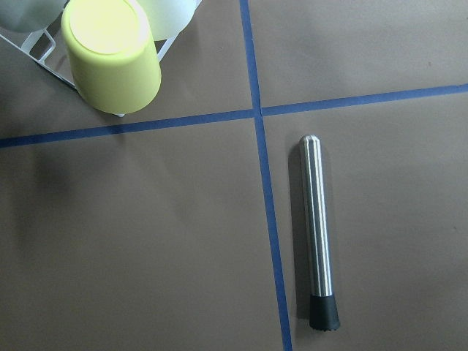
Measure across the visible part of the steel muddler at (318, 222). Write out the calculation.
True size ≈ 20.6 cm
Opposite edges: (314, 135), (325, 330)
Apparent size = √((325 - 314)² + (330 - 135)²) = 195 px
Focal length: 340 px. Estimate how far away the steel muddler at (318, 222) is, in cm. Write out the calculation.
Depth = focal length · true size / apparent size = 340 · 20.6 / 195 = 35.9 cm
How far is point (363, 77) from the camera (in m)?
0.39
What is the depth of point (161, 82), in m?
0.38
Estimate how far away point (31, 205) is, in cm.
37.4
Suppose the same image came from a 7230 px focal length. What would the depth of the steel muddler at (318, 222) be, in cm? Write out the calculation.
Depth = focal length · true size / apparent size = 7230 · 20.6 / 195 = 763.8 cm
